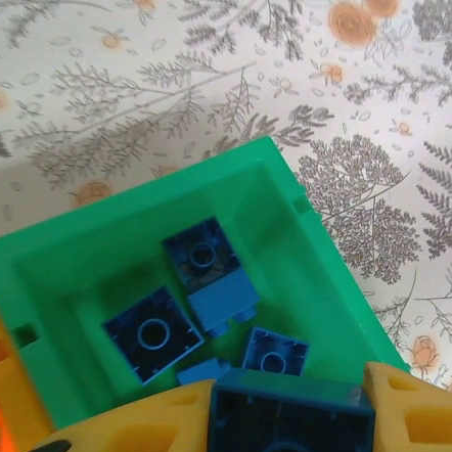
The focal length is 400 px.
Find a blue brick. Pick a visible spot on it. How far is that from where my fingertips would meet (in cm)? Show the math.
Where the fingertips would meet: pixel (284, 391), depth ≈ 9.4 cm
Blue brick: pixel (153, 332), depth ≈ 17.5 cm
Forward = object depth − fingertip depth = 17.5 − 9.4 = 8.1 cm
Right of the fingertips ≈ -5.6 cm
Down from the fingertips ≈ 0.4 cm
Straight-line distance = √(forward² + right² + down²) = √(8.1² + (-5.6)² + 0.4²) = 9.9 cm
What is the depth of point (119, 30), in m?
0.255
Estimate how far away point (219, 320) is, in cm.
19.1
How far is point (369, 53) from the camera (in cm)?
30.7
